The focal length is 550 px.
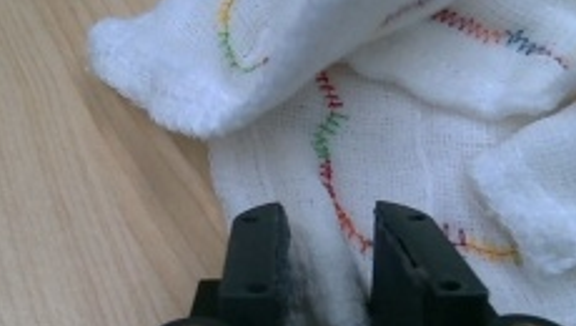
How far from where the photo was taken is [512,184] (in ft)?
0.33

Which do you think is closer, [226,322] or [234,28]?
[226,322]

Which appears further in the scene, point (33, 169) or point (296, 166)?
point (33, 169)

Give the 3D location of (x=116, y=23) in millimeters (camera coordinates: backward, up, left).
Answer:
(-127, 31, 39)

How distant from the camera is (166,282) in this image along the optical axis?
112 mm

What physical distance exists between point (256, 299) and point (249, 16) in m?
0.07

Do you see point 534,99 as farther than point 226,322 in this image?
Yes

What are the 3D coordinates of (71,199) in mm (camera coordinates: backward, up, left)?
(-121, -8, 49)

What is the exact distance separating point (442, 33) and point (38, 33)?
10.4 cm

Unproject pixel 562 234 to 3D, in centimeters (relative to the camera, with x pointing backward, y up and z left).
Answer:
(-9.5, -1.3, -4.8)

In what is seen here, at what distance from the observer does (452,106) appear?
0.12 metres

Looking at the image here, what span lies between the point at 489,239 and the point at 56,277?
86 millimetres

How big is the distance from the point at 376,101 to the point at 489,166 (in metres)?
0.03

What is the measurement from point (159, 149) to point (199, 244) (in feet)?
0.09

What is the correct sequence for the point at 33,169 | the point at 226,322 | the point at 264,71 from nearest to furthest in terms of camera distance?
the point at 226,322
the point at 264,71
the point at 33,169

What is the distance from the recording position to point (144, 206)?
0.12 m

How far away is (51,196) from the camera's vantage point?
0.12 metres

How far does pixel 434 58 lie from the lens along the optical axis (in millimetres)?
122

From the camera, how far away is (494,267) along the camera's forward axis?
0.318 feet

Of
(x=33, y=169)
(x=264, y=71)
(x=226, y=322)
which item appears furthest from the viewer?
(x=33, y=169)

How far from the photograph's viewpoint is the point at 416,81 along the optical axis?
11.8 centimetres

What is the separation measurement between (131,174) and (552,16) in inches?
4.15

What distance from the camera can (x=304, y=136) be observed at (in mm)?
108
